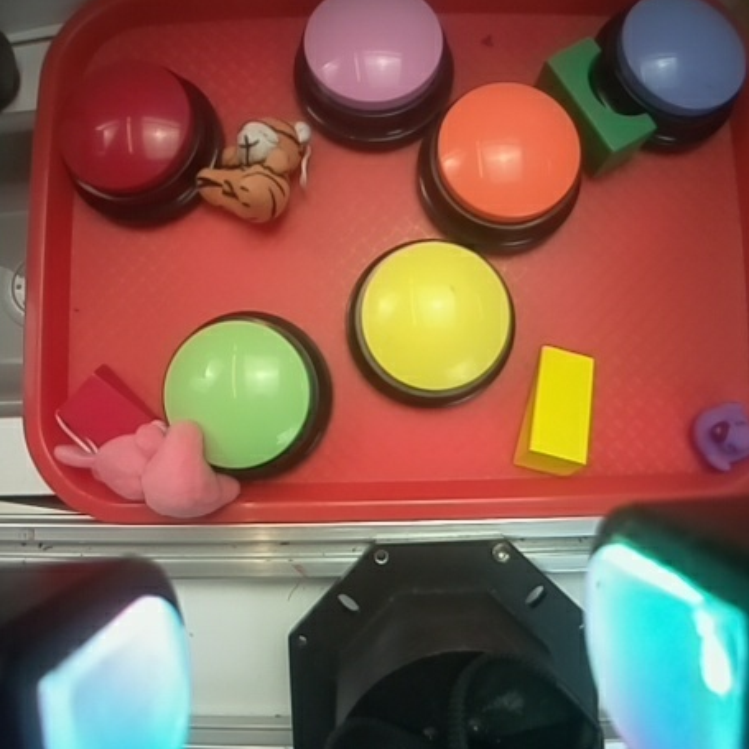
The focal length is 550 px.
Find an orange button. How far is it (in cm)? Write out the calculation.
Position in the image: (507, 155)
Endpoints: (435, 154), (580, 154)
Apparent size = 580 - 435 = 145 px
Physical size ≈ 7.2 cm
Distance from the camera = focal length × physical size / apparent size = 550 × 7.2 / 145 = 27.3 cm
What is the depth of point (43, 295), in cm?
28.1
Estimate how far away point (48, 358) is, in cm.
28.3
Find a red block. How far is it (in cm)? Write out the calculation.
Position in the image: (99, 410)
Endpoints: (80, 440), (131, 388)
Apparent size = √((131 - 80)² + (440 - 388)²) = 73 px
Physical size ≈ 3.8 cm
Distance from the camera = focal length × physical size / apparent size = 550 × 3.8 / 73 = 28.6 cm
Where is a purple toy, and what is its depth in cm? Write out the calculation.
Position in the image: (725, 437)
Endpoints: (709, 409), (739, 462)
Apparent size = √((739 - 709)² + (462 - 409)²) = 61 px
Physical size ≈ 3.2 cm
Distance from the camera = focal length × physical size / apparent size = 550 × 3.2 / 61 = 28.9 cm
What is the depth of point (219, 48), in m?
0.299
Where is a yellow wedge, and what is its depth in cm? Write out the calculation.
Position in the image: (558, 410)
Endpoints: (546, 473), (577, 352)
Apparent size = √((577 - 546)² + (473 - 352)²) = 125 px
Physical size ≈ 6.6 cm
Distance from the camera = focal length × physical size / apparent size = 550 × 6.6 / 125 = 29.0 cm
